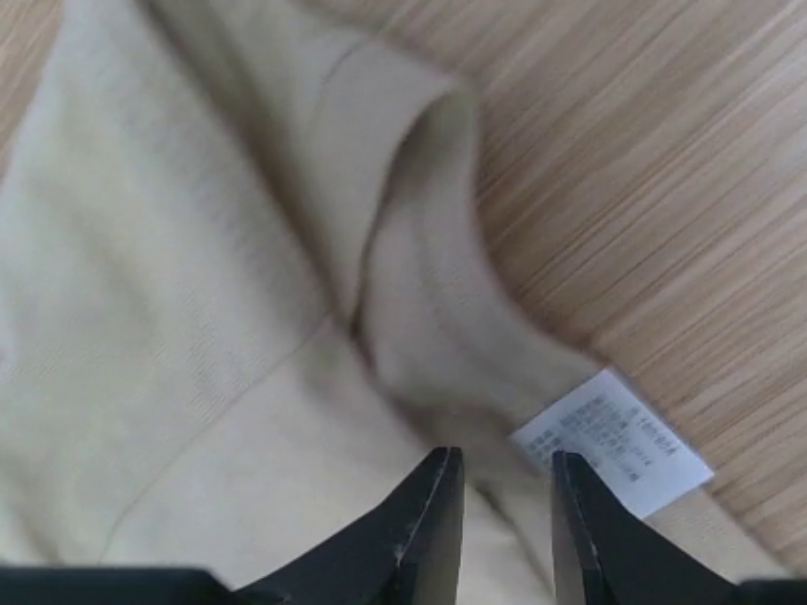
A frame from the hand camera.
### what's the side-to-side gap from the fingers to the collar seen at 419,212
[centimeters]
1.6 centimeters left

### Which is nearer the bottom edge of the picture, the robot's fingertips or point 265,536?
point 265,536

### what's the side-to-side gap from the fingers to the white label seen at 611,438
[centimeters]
2.2 centimeters right

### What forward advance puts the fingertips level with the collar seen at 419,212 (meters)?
0.033 meters

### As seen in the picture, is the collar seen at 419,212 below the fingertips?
no

